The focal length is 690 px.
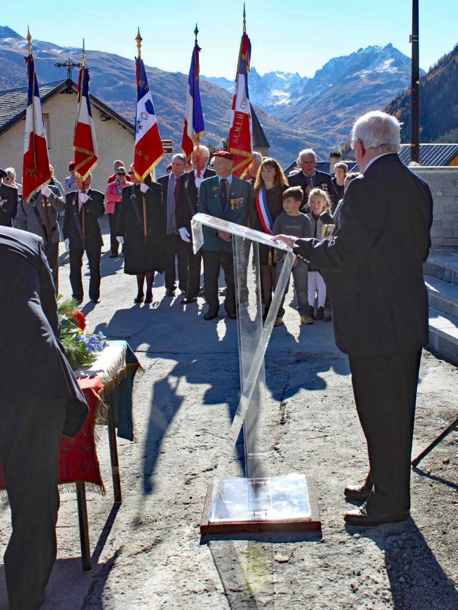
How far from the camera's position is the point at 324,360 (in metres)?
6.84

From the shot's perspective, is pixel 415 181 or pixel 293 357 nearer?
pixel 415 181

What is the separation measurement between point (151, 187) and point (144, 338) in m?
3.15

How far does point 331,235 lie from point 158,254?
21.9 feet

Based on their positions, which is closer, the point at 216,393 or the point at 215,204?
the point at 216,393

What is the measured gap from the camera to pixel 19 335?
2570 mm

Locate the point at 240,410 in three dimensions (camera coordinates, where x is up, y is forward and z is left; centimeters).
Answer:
(-58, 382, -6)

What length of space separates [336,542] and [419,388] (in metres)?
2.62

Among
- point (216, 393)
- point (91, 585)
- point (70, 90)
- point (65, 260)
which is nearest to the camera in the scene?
point (91, 585)

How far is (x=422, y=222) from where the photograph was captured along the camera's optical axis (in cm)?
342

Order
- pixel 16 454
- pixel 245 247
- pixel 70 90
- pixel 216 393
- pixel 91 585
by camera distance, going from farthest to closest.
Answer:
pixel 70 90 > pixel 216 393 > pixel 245 247 > pixel 91 585 > pixel 16 454

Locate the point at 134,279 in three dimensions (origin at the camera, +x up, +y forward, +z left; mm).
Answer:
(447, 12195, 1665)

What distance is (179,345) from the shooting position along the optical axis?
770 cm

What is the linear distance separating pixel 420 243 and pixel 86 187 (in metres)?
7.77

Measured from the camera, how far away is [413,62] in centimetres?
1588

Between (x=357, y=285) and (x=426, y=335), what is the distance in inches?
17.5

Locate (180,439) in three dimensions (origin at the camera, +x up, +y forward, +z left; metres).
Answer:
(-0.97, 4.97, 0.35)

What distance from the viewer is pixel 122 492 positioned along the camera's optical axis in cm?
420

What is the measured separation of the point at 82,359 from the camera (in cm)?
374

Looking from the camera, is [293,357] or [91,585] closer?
[91,585]

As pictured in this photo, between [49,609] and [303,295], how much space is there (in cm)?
590

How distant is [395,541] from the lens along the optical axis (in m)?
3.53

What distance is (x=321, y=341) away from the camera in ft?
24.9
